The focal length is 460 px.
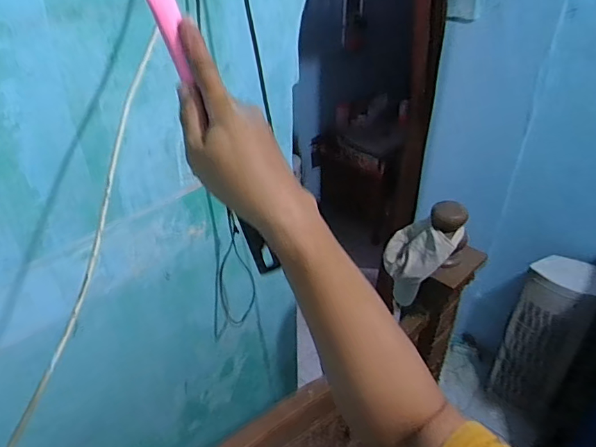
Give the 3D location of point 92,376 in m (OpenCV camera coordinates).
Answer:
(-0.511, 0.380, 1.139)

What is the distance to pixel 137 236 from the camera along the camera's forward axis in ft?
3.516

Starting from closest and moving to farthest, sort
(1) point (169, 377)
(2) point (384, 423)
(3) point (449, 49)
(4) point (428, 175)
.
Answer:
(2) point (384, 423) → (1) point (169, 377) → (3) point (449, 49) → (4) point (428, 175)

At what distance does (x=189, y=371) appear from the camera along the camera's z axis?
142.0 centimetres

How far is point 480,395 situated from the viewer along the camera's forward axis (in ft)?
7.660

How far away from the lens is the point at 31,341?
0.977 metres

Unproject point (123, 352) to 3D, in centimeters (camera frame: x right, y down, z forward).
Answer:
(-44.7, 33.2, 117.6)

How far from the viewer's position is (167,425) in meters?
1.415

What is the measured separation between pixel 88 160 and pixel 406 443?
783 mm

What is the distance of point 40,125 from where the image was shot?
2.675ft

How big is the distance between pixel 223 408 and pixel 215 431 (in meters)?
0.077

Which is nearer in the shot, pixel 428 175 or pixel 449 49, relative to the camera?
pixel 449 49

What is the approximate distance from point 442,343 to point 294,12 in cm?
98.2

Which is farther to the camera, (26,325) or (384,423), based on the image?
(26,325)

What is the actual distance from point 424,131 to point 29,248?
176.9cm

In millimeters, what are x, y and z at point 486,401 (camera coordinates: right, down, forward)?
(954, 901, 2323)

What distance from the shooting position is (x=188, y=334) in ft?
4.490

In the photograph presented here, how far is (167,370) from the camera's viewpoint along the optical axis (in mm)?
1344

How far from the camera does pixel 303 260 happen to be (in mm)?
349

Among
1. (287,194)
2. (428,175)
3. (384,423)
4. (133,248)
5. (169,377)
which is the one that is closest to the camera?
(287,194)

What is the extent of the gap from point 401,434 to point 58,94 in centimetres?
78.4

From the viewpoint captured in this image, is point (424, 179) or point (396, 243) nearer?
point (396, 243)

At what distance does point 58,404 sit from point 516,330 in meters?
1.824
